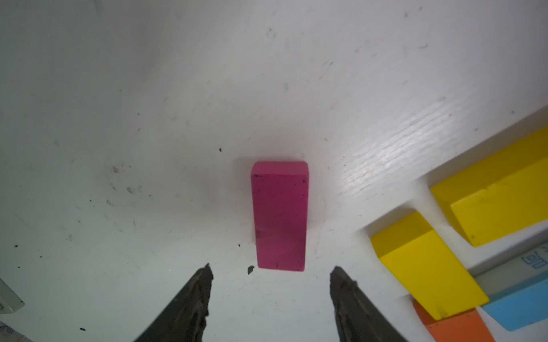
Q1. The magenta block — how wide is it in reality?
A1. Around 28 millimetres

Q2. Measure the magenta block for me, longest side.
A2. Around 62 millimetres

